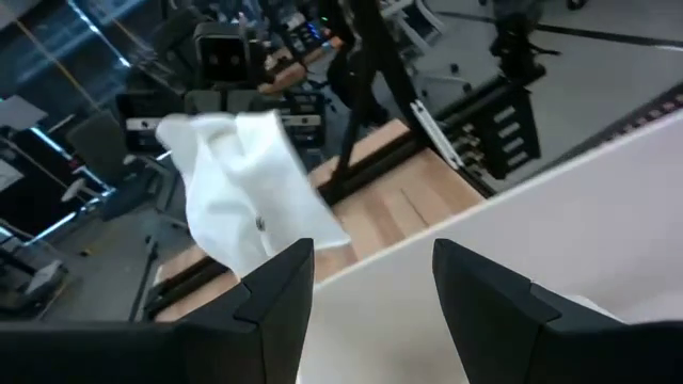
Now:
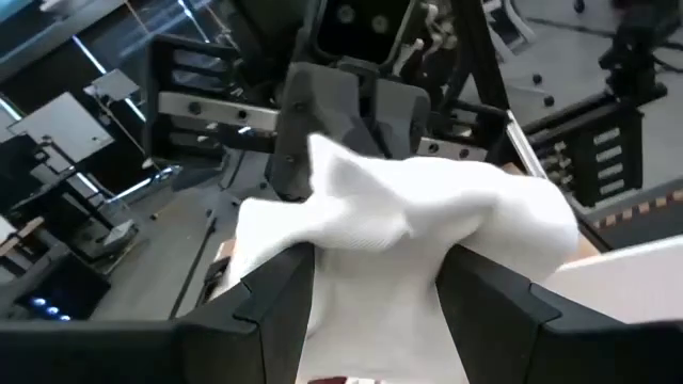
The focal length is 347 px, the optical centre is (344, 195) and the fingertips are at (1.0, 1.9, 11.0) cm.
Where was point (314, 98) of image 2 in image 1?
[196, 107]
